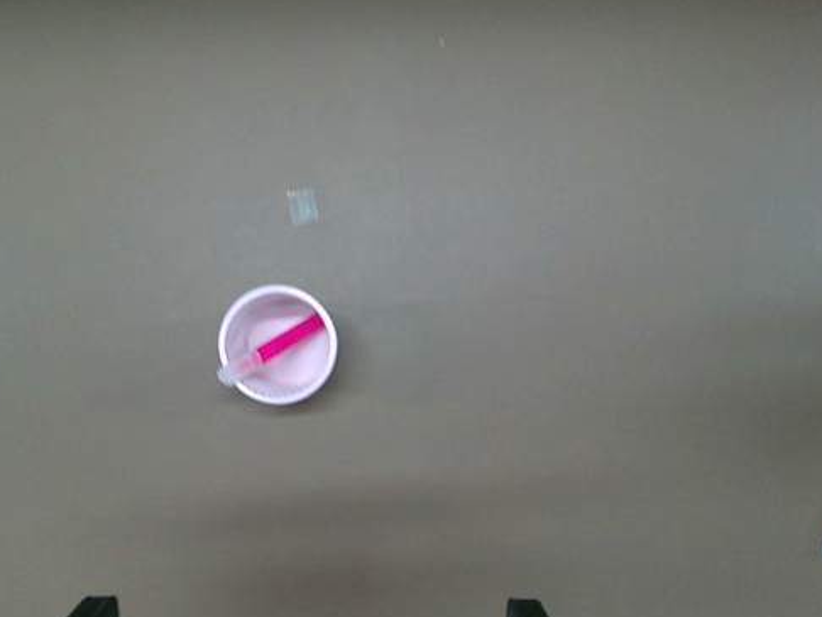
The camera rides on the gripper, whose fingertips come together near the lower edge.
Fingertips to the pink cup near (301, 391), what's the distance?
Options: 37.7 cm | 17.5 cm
37.7 cm
